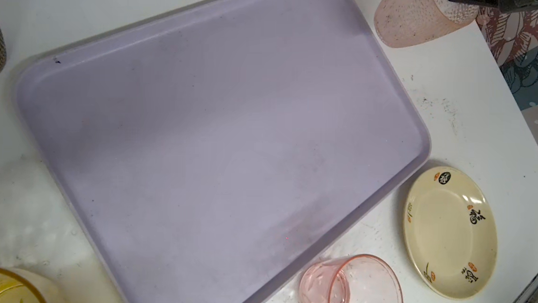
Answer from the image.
**In terms of actual size, which is smaller: the lilac tray at x=227, y=128 or the cream plate at x=448, y=220?
[A] the lilac tray [B] the cream plate**
B

**If the lilac tray at x=227, y=128 stays put, which way does the cream plate at x=448, y=220 go to reach it, right or left?
[A] left [B] right**
A

**Which direction on screen, down or up, brings the lilac tray at x=227, y=128 to the cream plate at x=448, y=220?
[A] up [B] down**
B

